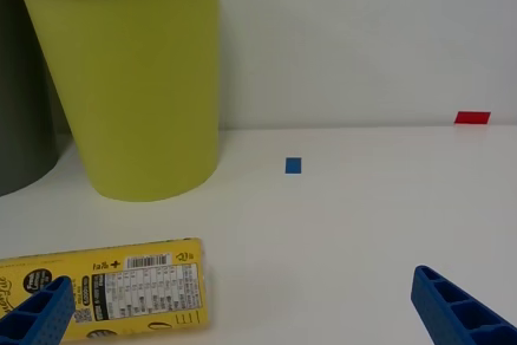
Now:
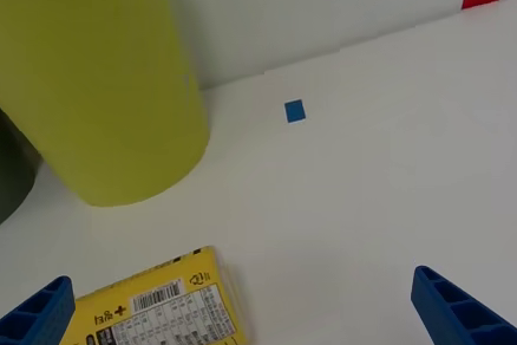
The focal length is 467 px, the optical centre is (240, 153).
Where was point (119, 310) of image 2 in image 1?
[115, 263]
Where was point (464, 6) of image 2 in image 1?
[457, 121]
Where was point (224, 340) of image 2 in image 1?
[190, 312]
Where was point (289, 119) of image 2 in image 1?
[287, 171]
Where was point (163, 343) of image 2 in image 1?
[141, 298]
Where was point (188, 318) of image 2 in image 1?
[167, 284]
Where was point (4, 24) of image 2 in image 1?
[90, 27]
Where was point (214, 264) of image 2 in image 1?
[198, 249]
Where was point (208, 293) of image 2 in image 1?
[188, 269]
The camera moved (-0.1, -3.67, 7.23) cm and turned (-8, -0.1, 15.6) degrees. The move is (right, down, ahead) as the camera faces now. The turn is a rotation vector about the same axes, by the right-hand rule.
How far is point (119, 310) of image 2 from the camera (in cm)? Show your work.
Same point in image 1: (115, 263)
Lens distortion: small
Without the rotation = (115, 263) rotated by (8, 0.1, -15.6) degrees = (144, 225)
Disparity in y = 225 - 310 = -85 px
Pixels from centre = 225 - 153 = 72 px
Depth = (focal length * move down - pixels from centre * move ahead) / disparity = (467 * (-3.67) - 72 * 7.23) / (-85) = (-1713.89 - 520.56) / (-85) = -2234.45 / (-85) = 26.3 cm
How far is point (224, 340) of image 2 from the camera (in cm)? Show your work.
Same point in image 1: (190, 312)
Lens distortion: small
Without the rotation = (190, 312) rotated by (8, 0.1, -15.6) degrees = (227, 250)
Disparity in y = 250 - 340 = -90 px
Pixels from centre = 250 - 153 = 97 px
Depth = (focal length * move down - pixels from centre * move ahead) / disparity = (467 * (-3.67) - 97 * 7.23) / (-90) = (-1713.89 - 701.31) / (-90) = -2415.2 / (-90) = 26.8 cm
